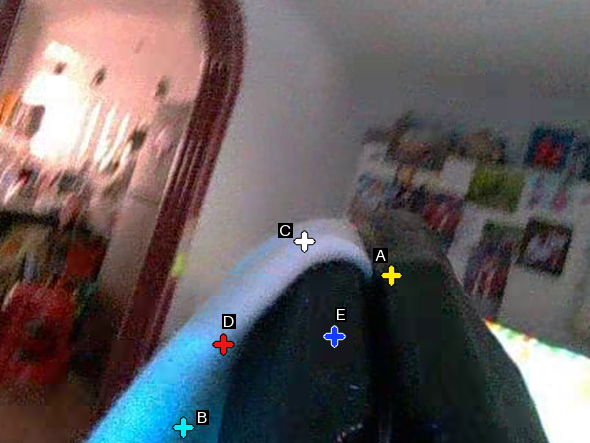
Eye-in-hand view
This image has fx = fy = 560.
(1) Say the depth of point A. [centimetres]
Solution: 7.3 cm.
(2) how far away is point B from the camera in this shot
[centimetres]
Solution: 6.5 cm.
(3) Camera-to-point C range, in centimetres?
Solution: 7.6 cm.
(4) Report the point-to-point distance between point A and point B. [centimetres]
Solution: 3.1 cm.
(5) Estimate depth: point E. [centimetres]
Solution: 6.3 cm.
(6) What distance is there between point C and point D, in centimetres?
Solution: 1.8 cm.
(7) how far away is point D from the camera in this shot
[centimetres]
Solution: 6.7 cm.
